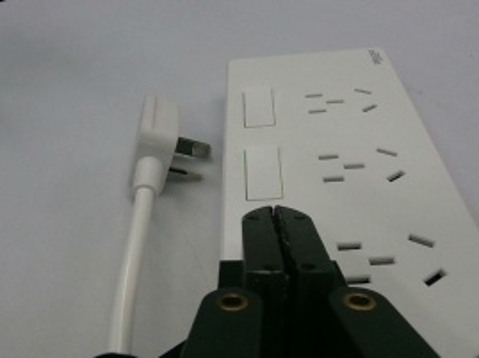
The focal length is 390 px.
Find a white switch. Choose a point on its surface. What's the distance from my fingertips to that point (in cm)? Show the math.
Where the fingertips would meet: at (270, 236), depth ≈ 11.2 cm
White switch: at (257, 93), depth ≈ 18.4 cm
Ahead = object depth - fingertip depth = 18.4 - 11.2 = 7.2 cm
Right of the fingertips ≈ 0.0 cm
Down from the fingertips ≈ -6.4 cm
Distance = √(ahead² + right² + down²) = √(7.2² + 0.0² + (-6.4)²) = 9.6 cm
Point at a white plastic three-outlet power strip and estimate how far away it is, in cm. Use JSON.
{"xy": [330, 154], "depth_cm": 15.5}
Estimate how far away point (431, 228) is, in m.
0.127
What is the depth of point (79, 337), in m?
0.139
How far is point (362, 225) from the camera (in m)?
0.131
